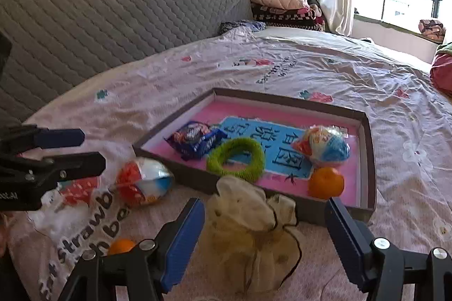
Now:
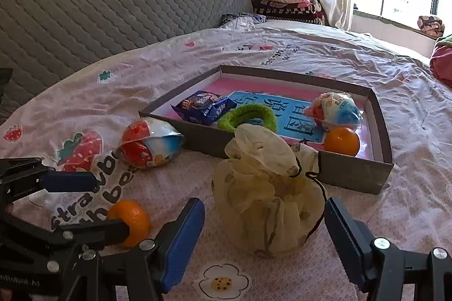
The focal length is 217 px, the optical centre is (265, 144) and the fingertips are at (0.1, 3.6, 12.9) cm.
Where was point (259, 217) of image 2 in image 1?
[239, 264]
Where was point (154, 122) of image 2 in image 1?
[145, 163]
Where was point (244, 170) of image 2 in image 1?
[224, 226]
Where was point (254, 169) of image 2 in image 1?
[234, 224]
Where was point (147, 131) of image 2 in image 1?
[138, 174]
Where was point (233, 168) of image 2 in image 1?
[216, 219]
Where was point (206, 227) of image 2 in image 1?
[195, 266]
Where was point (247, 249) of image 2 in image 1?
[229, 290]
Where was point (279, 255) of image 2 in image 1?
[257, 295]
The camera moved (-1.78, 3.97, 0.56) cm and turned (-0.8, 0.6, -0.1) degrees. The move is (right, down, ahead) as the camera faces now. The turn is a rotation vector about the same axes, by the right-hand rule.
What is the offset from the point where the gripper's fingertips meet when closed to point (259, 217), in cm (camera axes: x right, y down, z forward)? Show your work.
Match in image 1: (239, 264)
Lens distortion: too large to triangulate
Estimated depth: about 13.4 cm
Right of the camera: about -0.4 cm
Down from the camera: about 4.7 cm
From the fingertips = (right, down, depth) - fingertips = (-0.4, 4.7, 13.4) - (0.1, 3.6, 12.9) = (-0.5, 1.1, 0.5) cm
Between the fingers? maybe
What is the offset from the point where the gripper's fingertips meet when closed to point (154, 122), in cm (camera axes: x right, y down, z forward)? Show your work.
Match in image 1: (145, 163)
Lens distortion: too large to triangulate
Estimated depth: about 19.6 cm
Right of the camera: about -11.2 cm
Down from the camera: about -2.3 cm
From the fingertips = (right, down, depth) - fingertips = (-11.2, -2.3, 19.6) - (0.1, 3.6, 12.9) = (-11.3, -5.9, 6.7) cm
Between the fingers? no
